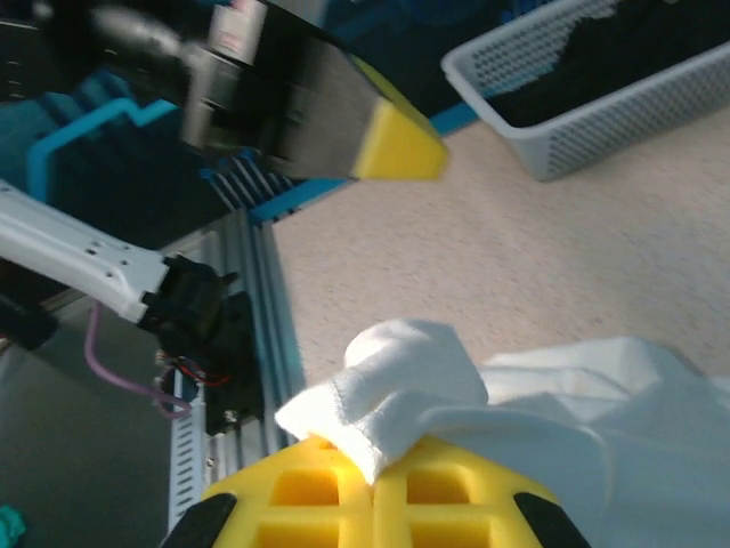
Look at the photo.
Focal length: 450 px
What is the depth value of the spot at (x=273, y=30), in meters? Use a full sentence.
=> Seen from the camera, the spot at (x=273, y=30) lies at a depth of 0.175 meters.
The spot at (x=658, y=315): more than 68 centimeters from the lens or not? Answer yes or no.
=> no
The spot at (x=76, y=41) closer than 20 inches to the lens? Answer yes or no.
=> yes
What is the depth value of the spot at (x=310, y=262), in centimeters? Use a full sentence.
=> The camera is separated from the spot at (x=310, y=262) by 62.3 centimeters.
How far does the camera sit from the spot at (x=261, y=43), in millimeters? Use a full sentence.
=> The spot at (x=261, y=43) lies at roughly 175 millimeters from the camera.
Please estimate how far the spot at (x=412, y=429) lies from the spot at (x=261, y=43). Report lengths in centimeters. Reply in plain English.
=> Straight-line distance, the spot at (x=412, y=429) to the spot at (x=261, y=43): 16.2 centimeters.
